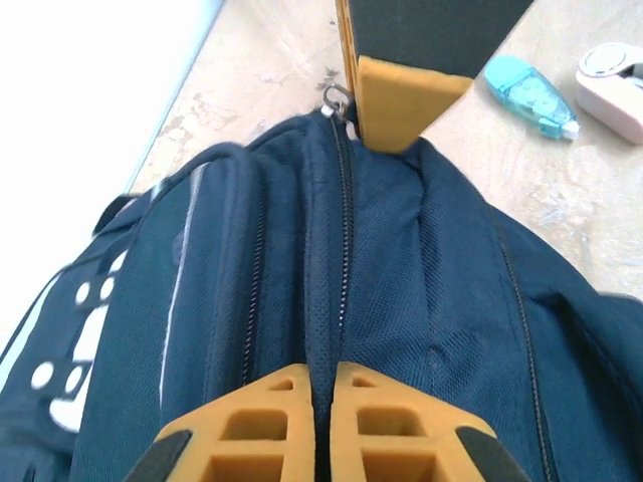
Cutting the photo along a vertical line between the zipper seen at (x=343, y=146) and the pink stapler seen at (x=610, y=69), which half, right or left, would the zipper seen at (x=343, y=146) end up in?
left
If I want a cropped picture showing the blue correction tape seen at (x=516, y=84) without the zipper seen at (x=343, y=146), should I cut from the right or left side?
left
If the pink stapler seen at (x=610, y=69) were dragged vertically to the bottom of the photo, would the bottom-right quarter contain it?
yes
Would the zipper seen at (x=343, y=146) need a longer hook than the pink stapler seen at (x=610, y=69) to pull it in to the camera?
no
A list sorted from nearest to farthest from the camera puts the blue correction tape seen at (x=516, y=84) before the zipper seen at (x=343, y=146). Is that order correct or wrong?
wrong
